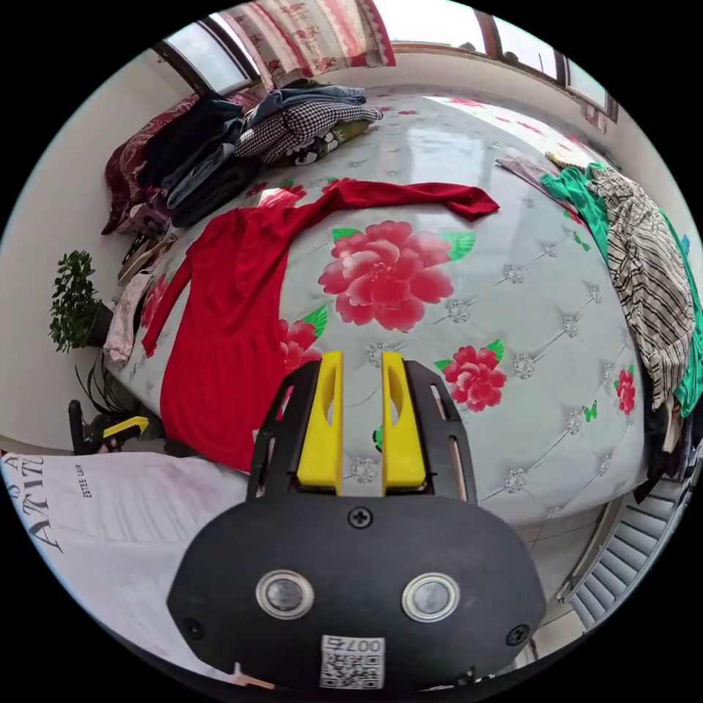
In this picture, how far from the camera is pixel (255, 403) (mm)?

~315 millimetres

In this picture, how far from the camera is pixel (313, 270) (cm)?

~35.4 centimetres

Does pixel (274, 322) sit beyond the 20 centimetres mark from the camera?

yes

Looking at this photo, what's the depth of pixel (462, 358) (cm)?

~25.4 centimetres

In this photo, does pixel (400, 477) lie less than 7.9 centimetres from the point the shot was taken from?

yes

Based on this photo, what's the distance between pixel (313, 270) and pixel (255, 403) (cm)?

~25.5 centimetres

